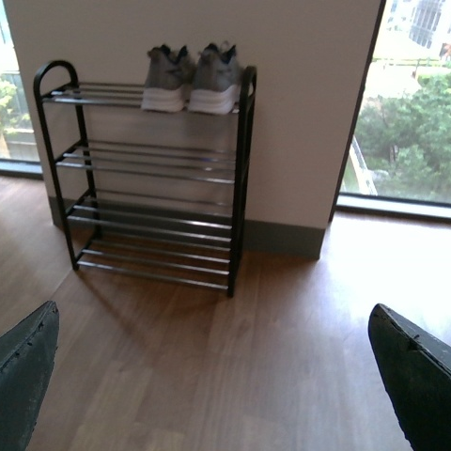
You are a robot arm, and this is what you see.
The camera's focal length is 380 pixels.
Would you mind estimating how wide the sneaker located at column 167, row 86 is (cm)?

9.5

Depth reading at the sneaker located at column 167, row 86 (cm)?

81.2

